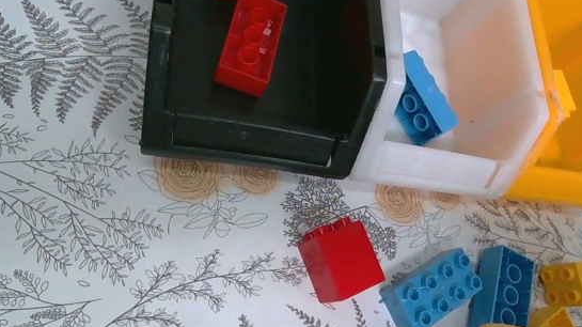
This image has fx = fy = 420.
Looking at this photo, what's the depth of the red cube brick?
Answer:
23.6 cm.
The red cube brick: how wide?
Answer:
4.3 cm.
